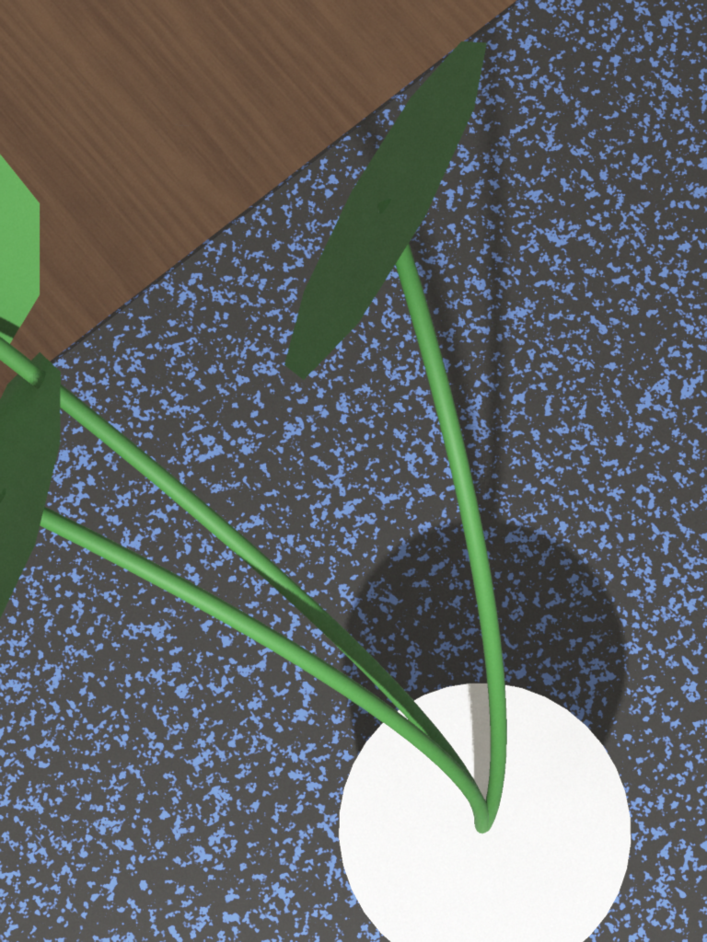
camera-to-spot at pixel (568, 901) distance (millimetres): 565
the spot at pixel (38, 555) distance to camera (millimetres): 662
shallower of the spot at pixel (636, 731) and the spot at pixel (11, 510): spot at pixel (11, 510)
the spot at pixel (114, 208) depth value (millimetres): 1337
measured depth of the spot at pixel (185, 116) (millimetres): 1354
